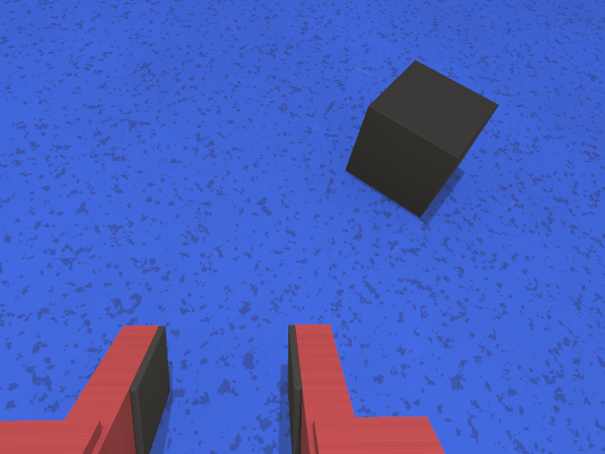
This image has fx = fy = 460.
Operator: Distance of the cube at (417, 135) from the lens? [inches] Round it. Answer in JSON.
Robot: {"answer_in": 6}
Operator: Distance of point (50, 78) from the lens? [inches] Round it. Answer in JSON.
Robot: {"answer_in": 7}
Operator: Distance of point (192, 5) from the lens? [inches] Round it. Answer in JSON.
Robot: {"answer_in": 8}
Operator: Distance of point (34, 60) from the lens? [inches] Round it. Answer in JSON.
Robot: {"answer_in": 7}
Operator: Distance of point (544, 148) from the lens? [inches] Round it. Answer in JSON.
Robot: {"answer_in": 8}
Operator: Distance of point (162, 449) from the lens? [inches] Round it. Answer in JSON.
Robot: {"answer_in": 4}
